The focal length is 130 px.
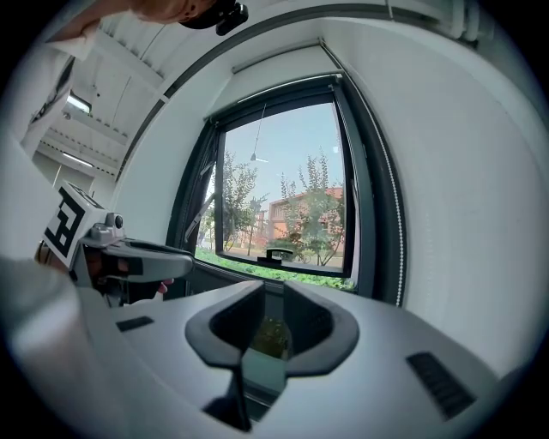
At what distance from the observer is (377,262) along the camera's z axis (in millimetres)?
216

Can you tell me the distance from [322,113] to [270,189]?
430 mm

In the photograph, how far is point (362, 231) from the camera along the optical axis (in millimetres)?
240

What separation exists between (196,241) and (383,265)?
0.731 m

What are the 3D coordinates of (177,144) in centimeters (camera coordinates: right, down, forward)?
(-45.3, -34.1, 47.6)

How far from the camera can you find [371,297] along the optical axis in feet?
0.651

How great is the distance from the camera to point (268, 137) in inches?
23.16

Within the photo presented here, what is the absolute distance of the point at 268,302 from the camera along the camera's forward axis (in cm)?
29.2

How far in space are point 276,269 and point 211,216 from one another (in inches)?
17.89

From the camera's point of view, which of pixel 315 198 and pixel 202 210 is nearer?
pixel 315 198

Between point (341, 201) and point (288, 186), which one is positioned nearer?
point (341, 201)

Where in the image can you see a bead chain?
(400, 226)

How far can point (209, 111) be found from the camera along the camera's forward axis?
586mm

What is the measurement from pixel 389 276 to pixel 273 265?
0.448 meters

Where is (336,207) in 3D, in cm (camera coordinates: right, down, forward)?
(23.8, -3.6, 46.2)

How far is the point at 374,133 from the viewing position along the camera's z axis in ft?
0.774

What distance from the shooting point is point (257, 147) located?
0.614 metres

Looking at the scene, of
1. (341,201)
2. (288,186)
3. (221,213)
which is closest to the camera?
(341,201)
